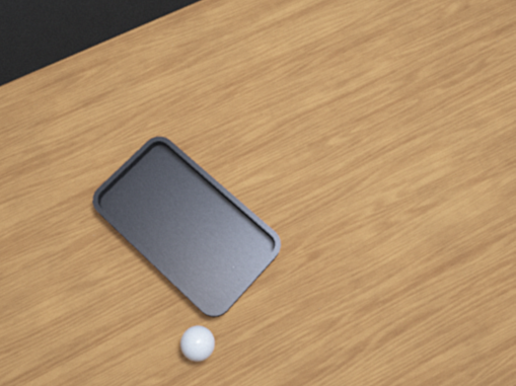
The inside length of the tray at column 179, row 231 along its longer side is 228 mm.
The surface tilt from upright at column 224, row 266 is 90°.
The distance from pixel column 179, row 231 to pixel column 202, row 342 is 156 mm.
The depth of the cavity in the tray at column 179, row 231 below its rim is 17 mm.
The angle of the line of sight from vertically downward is 18°.
